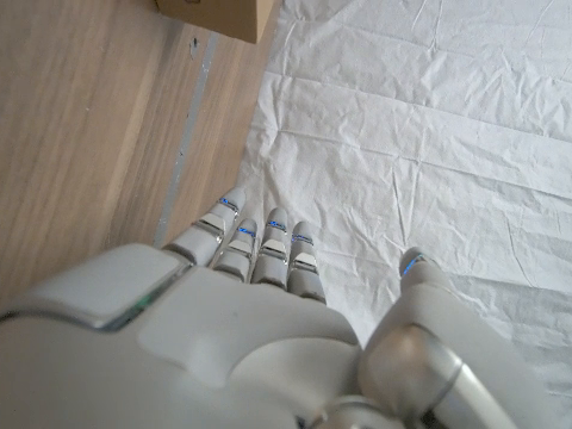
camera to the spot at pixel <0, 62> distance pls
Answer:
approx. 106 mm
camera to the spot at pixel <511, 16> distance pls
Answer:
approx. 553 mm
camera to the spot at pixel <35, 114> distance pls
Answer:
approx. 122 mm
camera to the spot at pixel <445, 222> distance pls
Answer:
approx. 525 mm
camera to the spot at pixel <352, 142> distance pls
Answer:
approx. 532 mm
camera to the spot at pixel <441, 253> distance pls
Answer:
approx. 521 mm
